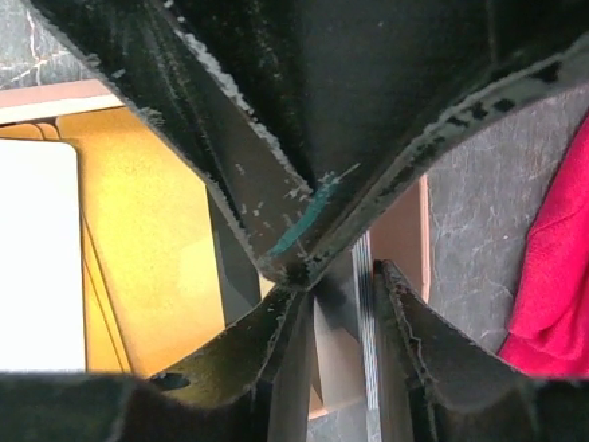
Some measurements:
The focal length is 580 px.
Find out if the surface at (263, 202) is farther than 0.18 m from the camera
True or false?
False

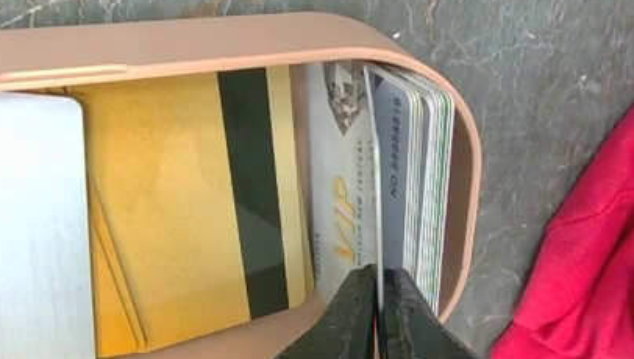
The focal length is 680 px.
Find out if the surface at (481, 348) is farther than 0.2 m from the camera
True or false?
True

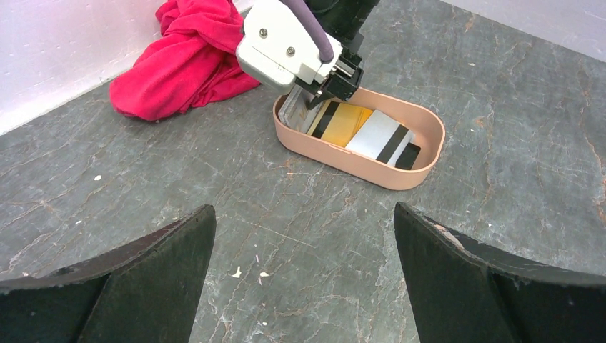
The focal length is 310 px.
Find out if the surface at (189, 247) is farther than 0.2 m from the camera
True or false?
False

